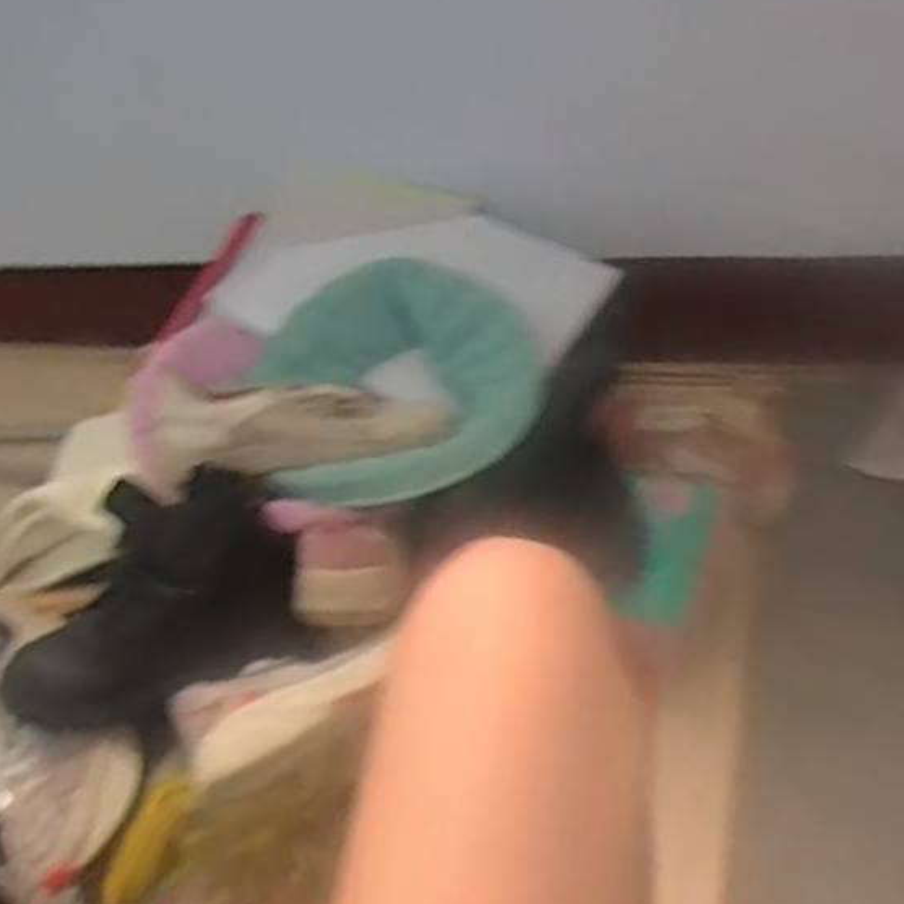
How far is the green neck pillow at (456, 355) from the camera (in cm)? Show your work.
Opposite edges: (250, 378), (544, 378)
True span: about 27.9 cm
Apparent span = 544 - 250 = 294 px
Focal length: about 1010 px
Depth = focal length * true span / apparent span = 1010 * 27.9 / 294 = 95.8 cm
